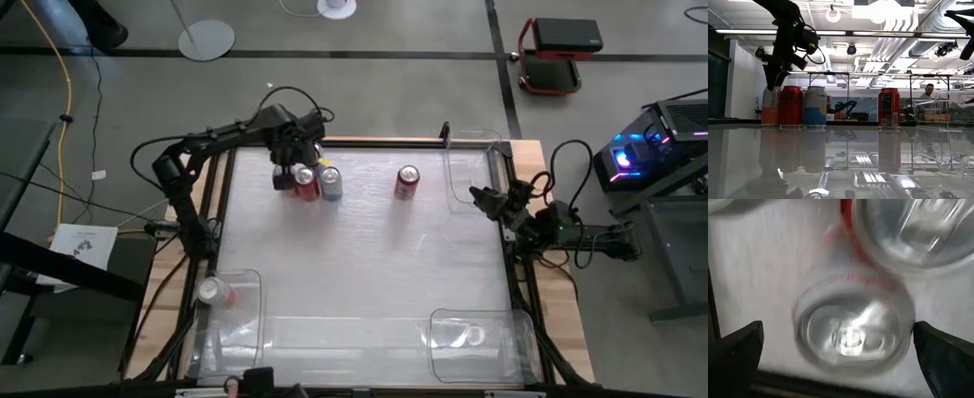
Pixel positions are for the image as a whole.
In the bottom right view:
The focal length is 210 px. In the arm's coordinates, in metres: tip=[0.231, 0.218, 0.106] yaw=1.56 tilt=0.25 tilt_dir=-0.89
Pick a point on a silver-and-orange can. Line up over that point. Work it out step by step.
Silver-and-orange can: at (854, 333)
Going straight down, the gripper lands at: (839, 331)
Offset right in the image ~ 0.008 m
Offset up in the image ~ 0.003 m
Image right, in the arm's axes = (cos(yaw), sin(yaw)) = (cos(1.56), sin(1.56)) = (0.011, 1.000)
Image up, in the arm's axes = (-sin(yaw), cos(yaw)) = (-1.000, 0.011)
Move = offset right * image right + offset up * image up = 0.008 * (0.011, 1.000) + 0.003 * (-1.000, 0.011) = (-0.003, 0.008) m
New position = tip + move = (0.231, 0.218) + (-0.003, 0.008) = (0.228, 0.226) m
Length of the move = sqrt((-0.003)**2 + 0.008**2) = 0.009 m
Lined up before moving (within 0.02 m)? 0.009 < 0.02, so yes
